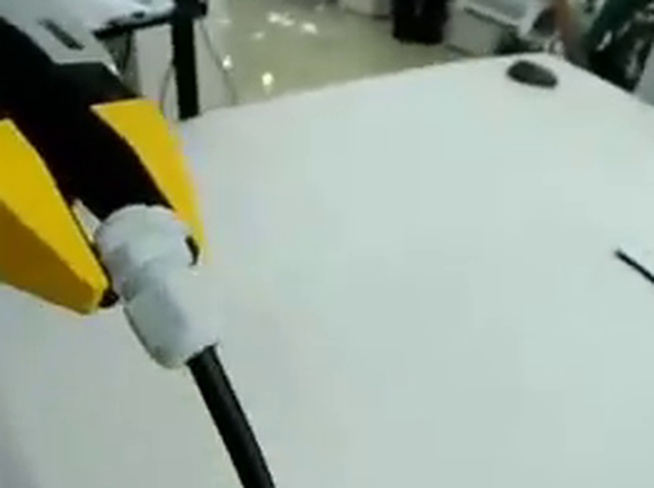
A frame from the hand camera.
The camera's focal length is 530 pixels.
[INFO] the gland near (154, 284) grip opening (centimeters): 1.6
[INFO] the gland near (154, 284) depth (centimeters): 9.8
